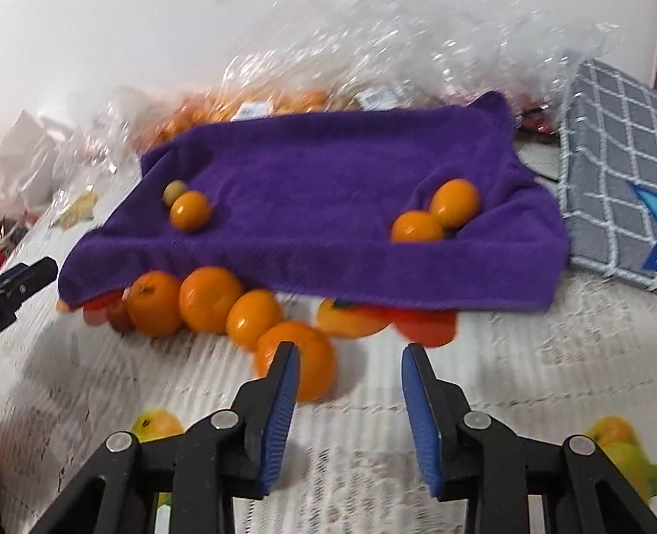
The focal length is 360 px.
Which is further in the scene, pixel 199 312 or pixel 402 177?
pixel 402 177

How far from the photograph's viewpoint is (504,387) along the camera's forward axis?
0.162 meters

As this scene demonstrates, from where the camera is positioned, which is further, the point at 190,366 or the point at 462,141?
the point at 462,141

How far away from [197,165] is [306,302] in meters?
0.233

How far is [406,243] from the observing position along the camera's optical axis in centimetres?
19.3

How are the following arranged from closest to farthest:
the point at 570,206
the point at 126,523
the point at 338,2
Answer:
1. the point at 126,523
2. the point at 570,206
3. the point at 338,2

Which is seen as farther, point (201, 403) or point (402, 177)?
point (402, 177)

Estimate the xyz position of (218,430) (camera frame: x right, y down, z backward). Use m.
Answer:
(-0.026, 0.038, -0.074)

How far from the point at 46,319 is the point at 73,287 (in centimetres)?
4.7

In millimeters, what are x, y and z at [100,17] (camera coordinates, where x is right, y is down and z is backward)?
(-408, -429, -407)

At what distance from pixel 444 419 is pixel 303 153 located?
32.4 cm

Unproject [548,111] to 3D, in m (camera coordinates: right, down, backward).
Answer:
(0.225, -0.161, -0.292)

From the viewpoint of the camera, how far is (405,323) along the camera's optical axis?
198 millimetres

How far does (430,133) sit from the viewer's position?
0.331m

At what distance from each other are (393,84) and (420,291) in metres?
0.275

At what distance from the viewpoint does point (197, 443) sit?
6.9cm

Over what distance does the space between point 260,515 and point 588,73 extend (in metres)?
0.492

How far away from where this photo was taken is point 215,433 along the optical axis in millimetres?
73

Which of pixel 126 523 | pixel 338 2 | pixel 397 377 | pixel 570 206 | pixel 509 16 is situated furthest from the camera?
pixel 338 2

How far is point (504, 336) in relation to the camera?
0.598 feet

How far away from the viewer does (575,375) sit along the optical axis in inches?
6.13

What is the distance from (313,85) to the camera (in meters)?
0.409

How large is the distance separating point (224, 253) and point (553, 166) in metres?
0.314
